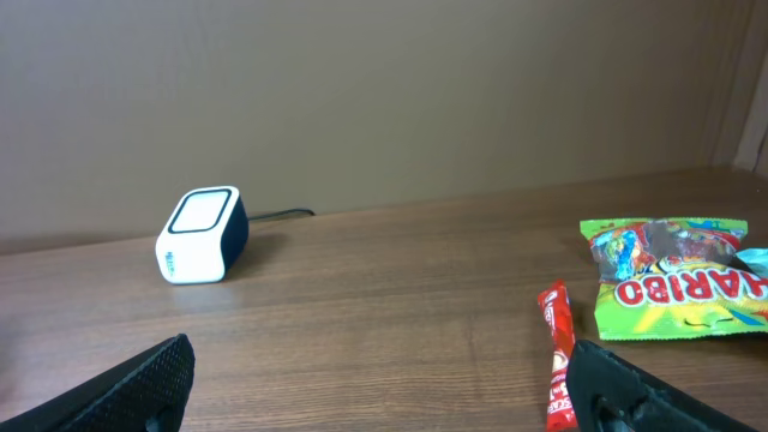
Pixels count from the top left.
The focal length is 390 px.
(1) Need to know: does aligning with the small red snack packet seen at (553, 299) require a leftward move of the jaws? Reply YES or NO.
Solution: NO.
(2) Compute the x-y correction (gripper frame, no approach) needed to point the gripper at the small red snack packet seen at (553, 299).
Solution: Right by 6.1 in, then down by 5.7 in.
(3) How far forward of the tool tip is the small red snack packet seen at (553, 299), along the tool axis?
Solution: 8.6 in.
